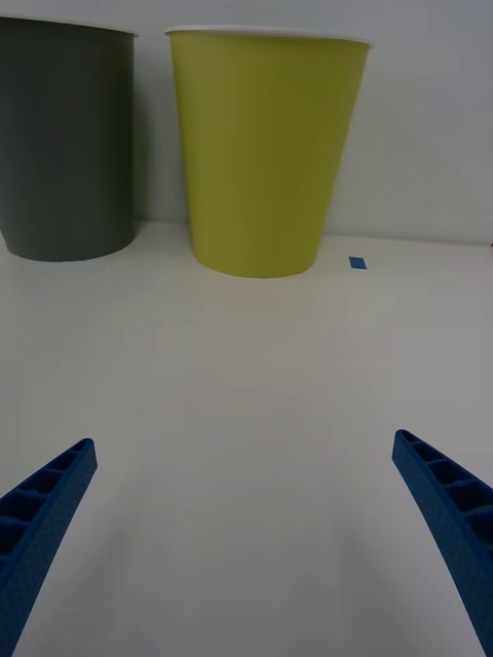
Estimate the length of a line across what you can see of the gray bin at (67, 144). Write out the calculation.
True span ≈ 22.8 cm
Edge pixels: (67, 24), (67, 261)
Apparent span = 261 − 24 = 237 px
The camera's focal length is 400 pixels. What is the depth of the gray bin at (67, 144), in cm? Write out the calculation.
Distance = focal length × true span ÷ apparent span = 400 × 22.8 ÷ 237 = 38.5 cm
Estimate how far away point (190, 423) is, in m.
0.27
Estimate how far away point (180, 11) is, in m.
0.46
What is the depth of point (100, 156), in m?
0.43
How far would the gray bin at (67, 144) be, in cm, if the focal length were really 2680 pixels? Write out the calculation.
Distance = focal length × true span ÷ apparent span = 2680 × 22.8 ÷ 237 = 257.8 cm
